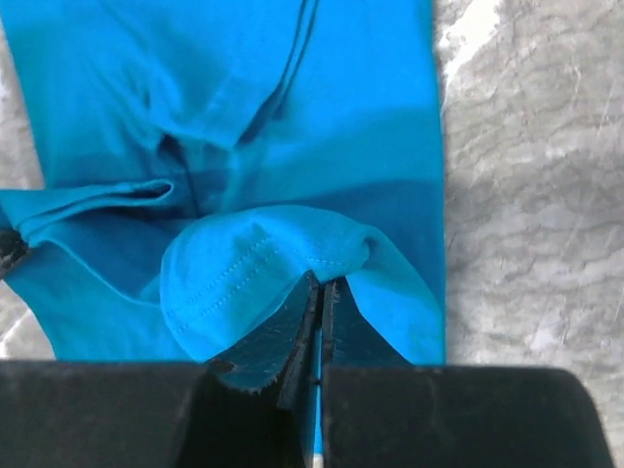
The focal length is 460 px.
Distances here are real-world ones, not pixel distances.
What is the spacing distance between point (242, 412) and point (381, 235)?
12.5 centimetres

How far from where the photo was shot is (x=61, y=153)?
0.828ft

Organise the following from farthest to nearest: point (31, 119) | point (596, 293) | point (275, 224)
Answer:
point (31, 119) > point (596, 293) > point (275, 224)

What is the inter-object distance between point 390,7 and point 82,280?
0.21 metres

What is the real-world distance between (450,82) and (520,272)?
0.09m

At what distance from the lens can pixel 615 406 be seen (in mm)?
196

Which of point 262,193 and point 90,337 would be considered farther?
point 90,337

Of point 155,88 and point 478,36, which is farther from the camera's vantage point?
point 155,88

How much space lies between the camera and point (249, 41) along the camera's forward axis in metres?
0.20

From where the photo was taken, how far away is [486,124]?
182 mm

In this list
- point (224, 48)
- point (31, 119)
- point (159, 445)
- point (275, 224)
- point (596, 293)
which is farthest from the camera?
point (31, 119)

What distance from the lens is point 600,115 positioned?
166mm

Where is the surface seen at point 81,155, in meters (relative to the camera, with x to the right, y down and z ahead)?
(-0.121, -0.042, 0.247)

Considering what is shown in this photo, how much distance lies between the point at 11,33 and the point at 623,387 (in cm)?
34.5

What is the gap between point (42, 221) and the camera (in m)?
0.21

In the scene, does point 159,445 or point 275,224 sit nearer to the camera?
point 159,445

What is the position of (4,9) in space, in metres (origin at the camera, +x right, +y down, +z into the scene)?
(-0.160, -0.117, 0.245)

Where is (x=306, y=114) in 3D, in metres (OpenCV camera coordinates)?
(-0.002, -0.053, 0.202)

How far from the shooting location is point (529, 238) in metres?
0.19

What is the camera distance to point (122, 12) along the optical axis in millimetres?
218

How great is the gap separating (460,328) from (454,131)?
0.09 metres

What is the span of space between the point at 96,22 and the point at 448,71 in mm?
168

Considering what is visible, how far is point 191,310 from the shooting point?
17.0 cm
